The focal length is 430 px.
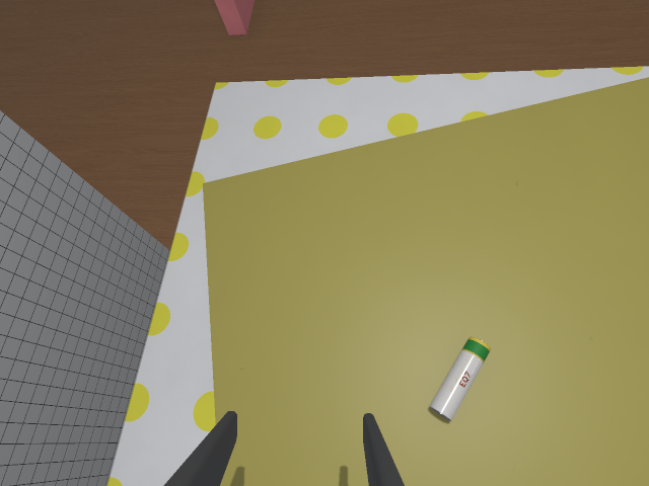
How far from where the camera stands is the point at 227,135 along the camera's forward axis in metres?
0.383

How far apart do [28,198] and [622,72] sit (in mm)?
653

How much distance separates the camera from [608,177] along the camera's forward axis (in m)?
0.308

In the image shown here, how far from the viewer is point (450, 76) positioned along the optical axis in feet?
1.217

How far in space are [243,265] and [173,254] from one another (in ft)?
0.200

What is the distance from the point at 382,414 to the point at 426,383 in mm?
33

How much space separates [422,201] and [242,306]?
15.3cm

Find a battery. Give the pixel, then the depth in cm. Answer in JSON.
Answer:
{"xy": [460, 378], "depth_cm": 25.5}

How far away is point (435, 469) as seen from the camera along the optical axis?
25.1 cm

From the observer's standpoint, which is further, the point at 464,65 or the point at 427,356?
the point at 464,65

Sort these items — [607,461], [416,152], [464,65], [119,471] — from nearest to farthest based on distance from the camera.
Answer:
1. [607,461]
2. [119,471]
3. [416,152]
4. [464,65]

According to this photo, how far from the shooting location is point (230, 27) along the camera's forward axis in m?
1.581

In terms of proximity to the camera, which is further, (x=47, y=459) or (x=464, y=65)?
(x=464, y=65)

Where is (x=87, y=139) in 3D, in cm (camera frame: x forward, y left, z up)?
(151.0, 82.6, 36.3)

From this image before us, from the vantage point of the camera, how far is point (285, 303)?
30.7 centimetres

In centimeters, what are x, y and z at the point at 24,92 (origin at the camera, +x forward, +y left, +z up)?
(166.7, 115.4, 58.0)

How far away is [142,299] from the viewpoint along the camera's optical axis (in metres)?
0.798

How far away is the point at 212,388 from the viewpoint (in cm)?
29.3
